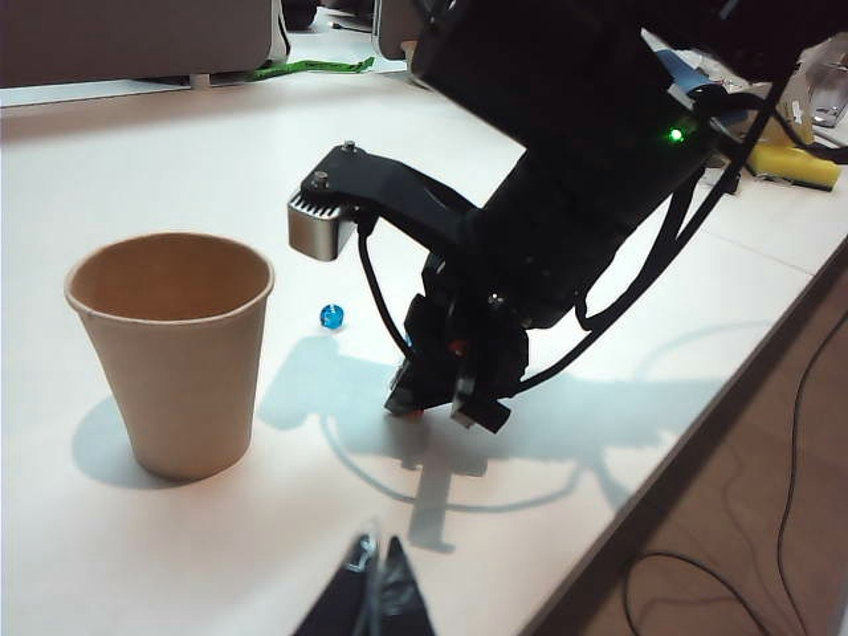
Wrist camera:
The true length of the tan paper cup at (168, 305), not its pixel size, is 10.6 cm.
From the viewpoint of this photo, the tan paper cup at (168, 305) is 28.3 cm away.
